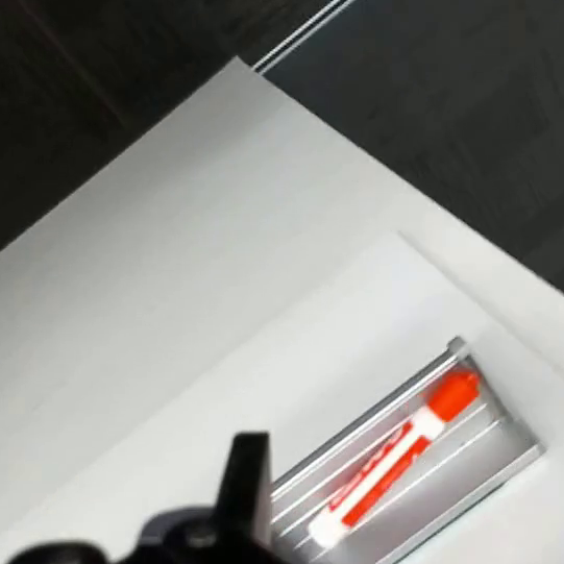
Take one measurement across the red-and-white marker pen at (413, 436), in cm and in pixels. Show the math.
Physical size ≈ 12.5 cm
Edge pixels: (315, 541), (474, 373)
Size in pixels = √((474 − 315)² + (541 − 373)²) = 231 px
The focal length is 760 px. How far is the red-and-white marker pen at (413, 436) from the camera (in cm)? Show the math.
Depth = focal length × physical size ÷ size in pixels = 760 × 12.5 ÷ 231 = 41.1 cm
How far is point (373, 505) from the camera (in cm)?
42.2
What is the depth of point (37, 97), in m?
1.249
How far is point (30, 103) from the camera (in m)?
1.251
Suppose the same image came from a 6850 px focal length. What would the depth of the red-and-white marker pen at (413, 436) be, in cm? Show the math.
Depth = focal length × physical size ÷ size in pixels = 6850 × 12.5 ÷ 231 = 370.7 cm
